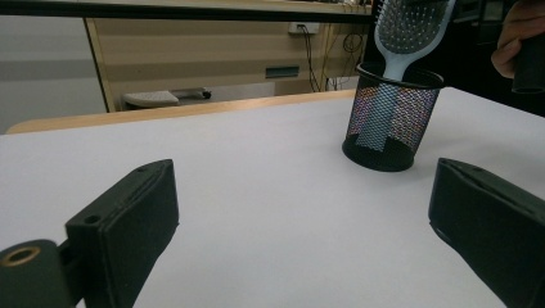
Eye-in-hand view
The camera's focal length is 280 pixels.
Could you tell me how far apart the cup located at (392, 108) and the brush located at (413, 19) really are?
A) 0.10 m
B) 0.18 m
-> A
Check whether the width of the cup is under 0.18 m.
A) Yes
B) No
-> A
